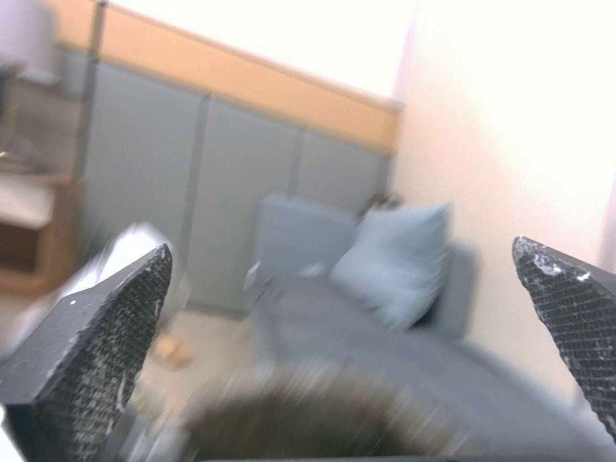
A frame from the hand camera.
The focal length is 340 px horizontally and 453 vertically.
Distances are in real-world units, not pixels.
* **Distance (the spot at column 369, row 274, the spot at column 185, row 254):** 0.97 metres
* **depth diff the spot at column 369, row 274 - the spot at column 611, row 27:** 0.48 metres
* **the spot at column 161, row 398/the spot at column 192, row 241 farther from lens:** the spot at column 192, row 241
